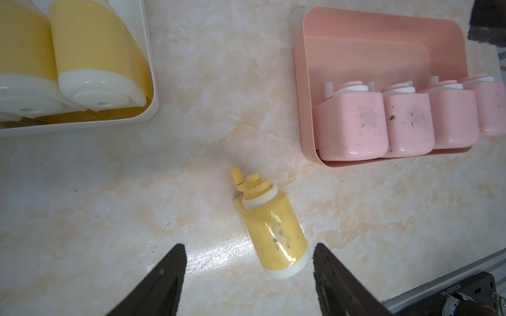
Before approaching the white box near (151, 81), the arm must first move 10.1 cm to the left and 6.8 cm up.
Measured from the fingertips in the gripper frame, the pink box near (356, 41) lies 16.2 cm to the right, 11.0 cm up and 25.2 cm forward.
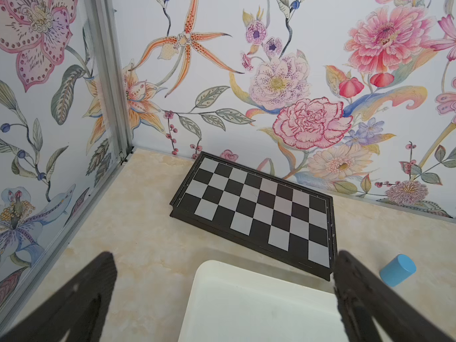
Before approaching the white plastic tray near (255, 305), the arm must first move 4.6 cm to the right and 28.7 cm down.
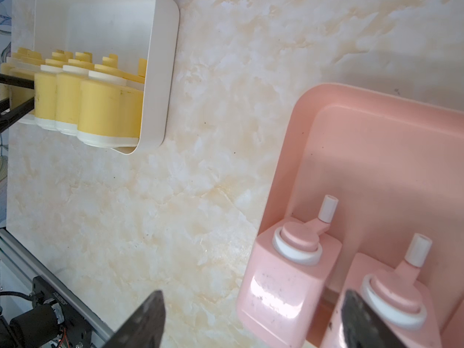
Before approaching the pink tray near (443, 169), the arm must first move 13.8 cm to the right and 0.6 cm up.
